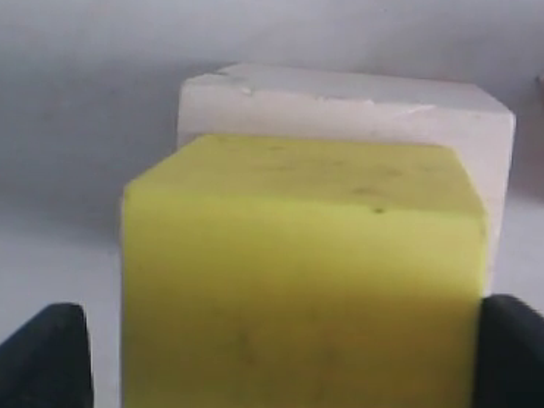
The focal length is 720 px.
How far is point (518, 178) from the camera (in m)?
0.247
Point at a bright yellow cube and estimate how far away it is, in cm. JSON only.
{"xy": [305, 276], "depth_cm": 11.9}
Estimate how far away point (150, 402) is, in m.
0.126
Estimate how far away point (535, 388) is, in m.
0.094
